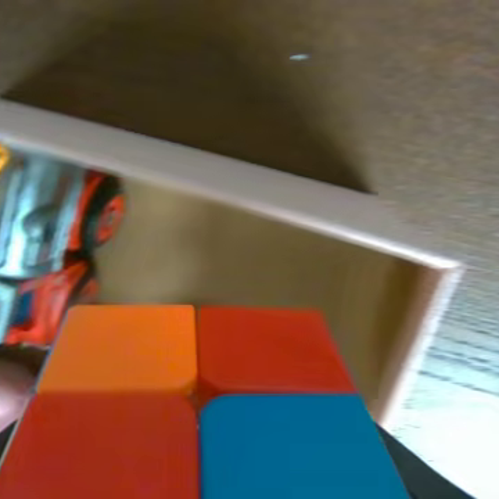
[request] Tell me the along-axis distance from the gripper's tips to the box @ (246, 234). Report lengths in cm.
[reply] 12.2cm
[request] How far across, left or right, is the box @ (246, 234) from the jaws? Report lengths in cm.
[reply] right: 2.2cm
